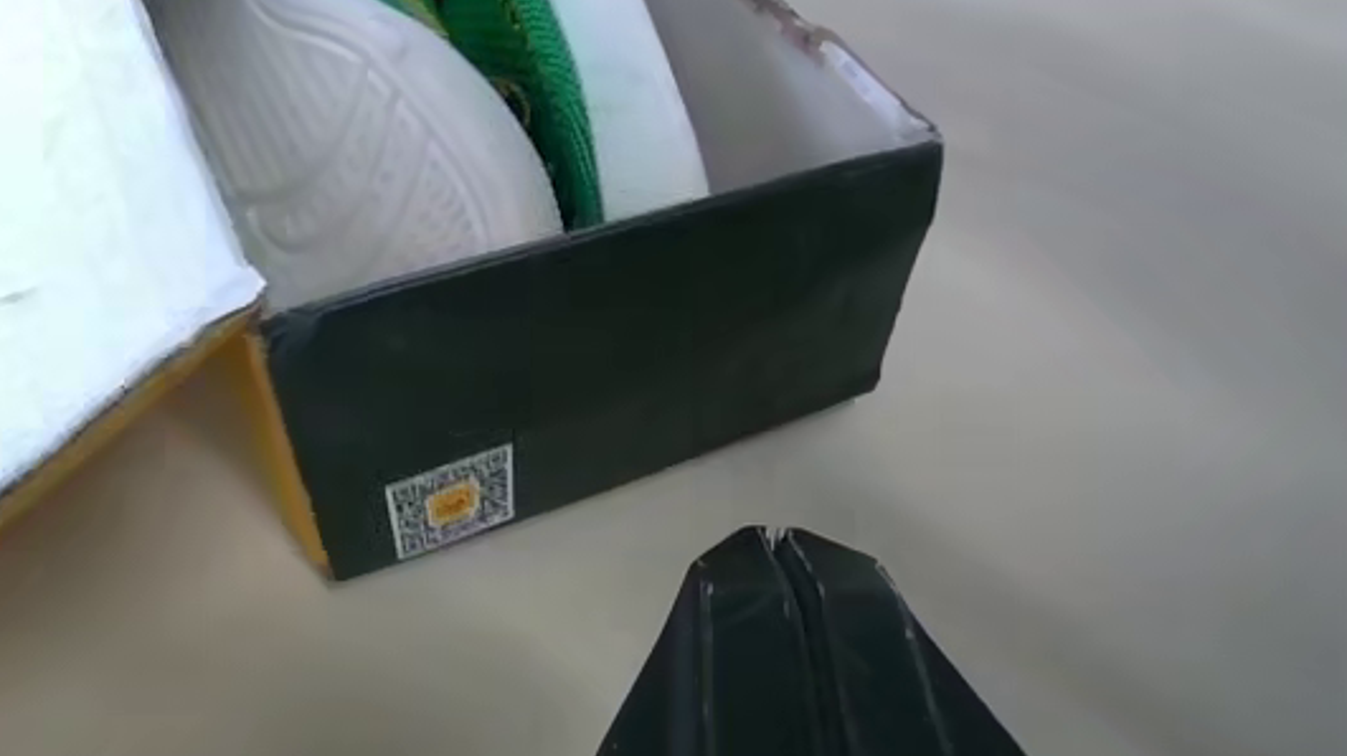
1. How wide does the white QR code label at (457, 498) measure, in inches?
Best guess: 0.9 in.
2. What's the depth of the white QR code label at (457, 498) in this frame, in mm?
Maybe 182 mm.
